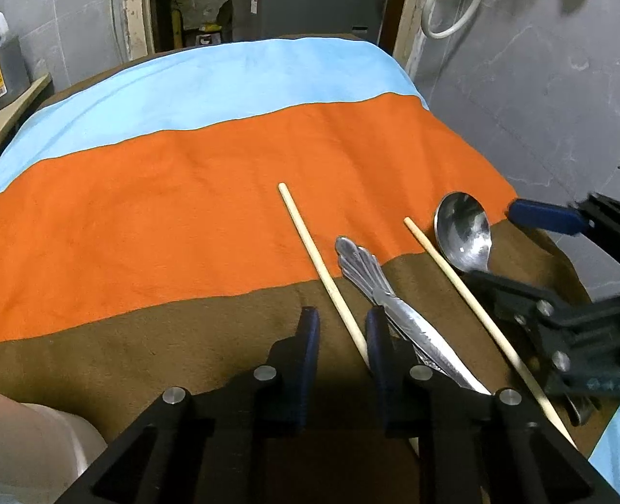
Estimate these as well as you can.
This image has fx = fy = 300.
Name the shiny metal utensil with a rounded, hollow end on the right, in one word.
Spoon
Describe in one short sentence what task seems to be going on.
A gripper seems to be about to pick up or sort eating utensils.
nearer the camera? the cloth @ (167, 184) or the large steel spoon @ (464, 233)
The large steel spoon.
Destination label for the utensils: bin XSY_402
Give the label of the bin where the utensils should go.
Bin XSY_402
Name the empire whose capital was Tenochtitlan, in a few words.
The Aztec Empire
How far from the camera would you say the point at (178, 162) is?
7.1 inches.
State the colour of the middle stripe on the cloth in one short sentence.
The middle stripe is orange.
